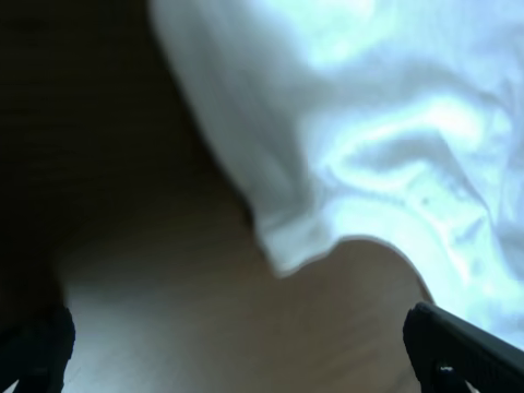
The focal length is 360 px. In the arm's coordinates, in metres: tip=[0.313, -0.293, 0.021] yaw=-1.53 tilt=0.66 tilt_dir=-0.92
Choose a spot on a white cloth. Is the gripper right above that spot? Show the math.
White cloth: pixel (389, 109)
Going straight down, the gripper lands at: (190, 289)
Gap right in the image ≈ 0.099 m
Gap up in the image ≈ 0.068 m
Image right, in the arm's axes = (cos(yaw), sin(yaw)) = (cos(-1.53), sin(-1.53)) = (0.041, -0.999)
Image up, in the arm's axes = (-sin(yaw), cos(yaw)) = (0.999, 0.041)
Move = gap right * image right + gap up * image up = 0.099 * (0.041, -0.999) + 0.068 * (0.999, 0.041) = (0.072, -0.096) m
New position = tip + move = (0.313, -0.293) + (0.072, -0.096) = (0.385, -0.389) m
Distance to move = sqrt(0.072^2 + (-0.096)^2) = 0.120 m
Lined up (within 0.02 m)? 0.120 >= 0.02, so no
